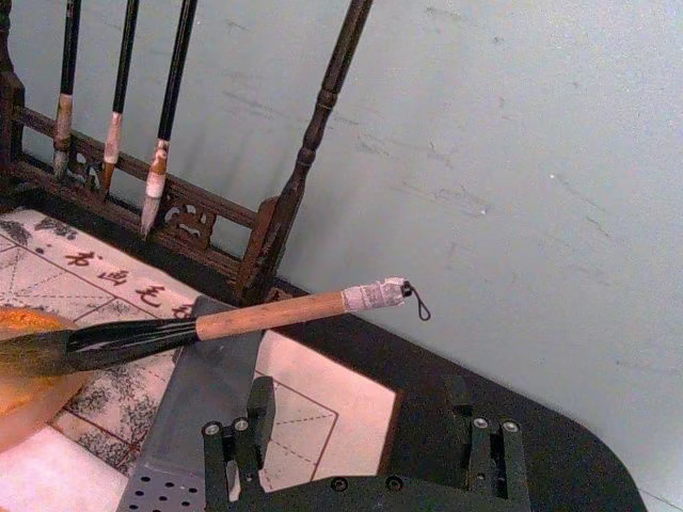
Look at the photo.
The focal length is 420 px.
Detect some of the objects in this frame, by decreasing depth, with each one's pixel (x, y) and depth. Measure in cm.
1. dark wooden brush rack: [188, 213]; 32.9 cm
2. wooden handle calligraphy brush: [61, 139]; 31.3 cm
3. wooden handle calligraphy brush: [111, 152]; 31.0 cm
4. calligraphy practice mat: [332, 419]; 30.9 cm
5. wooden handle calligraphy brush: [156, 178]; 30.6 cm
6. wooden handle calligraphy brush: [102, 346]; 23.4 cm
7. orange bowl: [27, 404]; 22.3 cm

